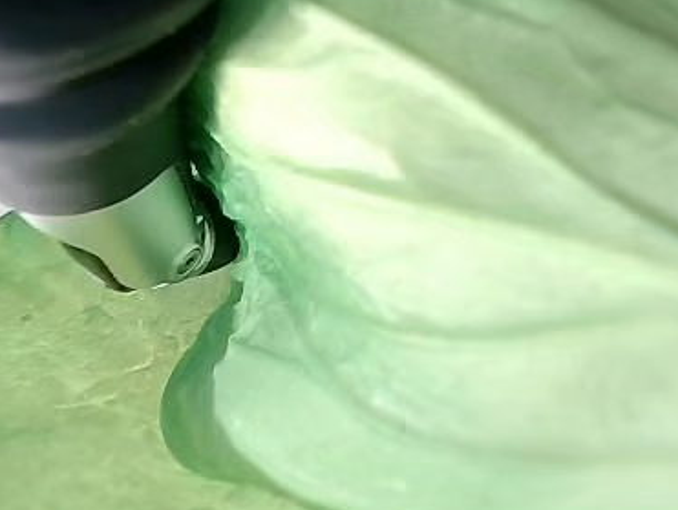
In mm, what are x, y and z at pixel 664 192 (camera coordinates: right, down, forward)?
(55, -11, 96)

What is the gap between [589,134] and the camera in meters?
0.096

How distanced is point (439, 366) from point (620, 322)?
0.033 metres

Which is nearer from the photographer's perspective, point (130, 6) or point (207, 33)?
point (130, 6)

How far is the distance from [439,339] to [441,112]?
4.1 centimetres

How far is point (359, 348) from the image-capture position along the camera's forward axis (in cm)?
11.2

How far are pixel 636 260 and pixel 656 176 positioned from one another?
0.016 meters

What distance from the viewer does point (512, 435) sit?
0.108 metres

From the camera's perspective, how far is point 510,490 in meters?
0.110

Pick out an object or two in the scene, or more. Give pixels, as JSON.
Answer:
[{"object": "green leaf", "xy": [589, 297]}]

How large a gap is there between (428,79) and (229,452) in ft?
0.268

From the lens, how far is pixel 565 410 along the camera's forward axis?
0.105 meters

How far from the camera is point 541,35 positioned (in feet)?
0.330

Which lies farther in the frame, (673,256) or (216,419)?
(216,419)

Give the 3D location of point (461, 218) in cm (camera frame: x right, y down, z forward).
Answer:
(2.0, -0.6, 9.6)

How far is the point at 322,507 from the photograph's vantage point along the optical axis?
11.5cm

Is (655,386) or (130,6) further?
(655,386)

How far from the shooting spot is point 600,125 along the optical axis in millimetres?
97
